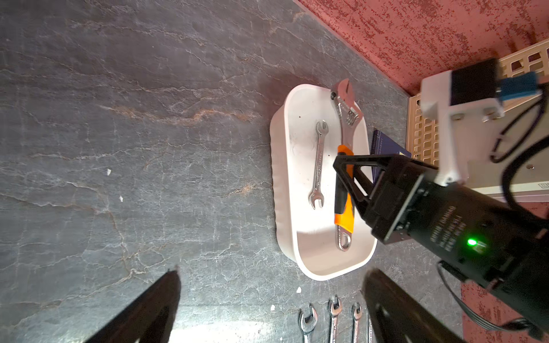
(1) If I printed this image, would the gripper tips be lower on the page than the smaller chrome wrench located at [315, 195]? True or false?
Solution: True.
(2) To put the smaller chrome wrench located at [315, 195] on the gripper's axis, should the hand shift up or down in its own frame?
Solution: The gripper should go down.
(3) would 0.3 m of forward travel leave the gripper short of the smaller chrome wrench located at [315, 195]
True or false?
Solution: false
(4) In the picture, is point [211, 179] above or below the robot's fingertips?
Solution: Point [211, 179] appears above the robot's fingertips in the picture.
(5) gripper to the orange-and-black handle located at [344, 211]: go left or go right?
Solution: From what I can see, right.
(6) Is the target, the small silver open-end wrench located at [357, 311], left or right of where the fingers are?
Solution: Right, that's it.
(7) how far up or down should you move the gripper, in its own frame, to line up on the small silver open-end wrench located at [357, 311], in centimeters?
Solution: The gripper should go 29 cm down.
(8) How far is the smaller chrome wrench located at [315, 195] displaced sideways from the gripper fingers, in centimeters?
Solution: About 7 cm right.
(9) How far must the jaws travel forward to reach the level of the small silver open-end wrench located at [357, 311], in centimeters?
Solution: 14 cm ahead.
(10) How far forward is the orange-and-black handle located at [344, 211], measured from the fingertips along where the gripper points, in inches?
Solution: That'd be 5 in.
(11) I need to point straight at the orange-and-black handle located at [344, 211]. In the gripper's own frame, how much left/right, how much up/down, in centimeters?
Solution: It's 9 cm right and 6 cm down.
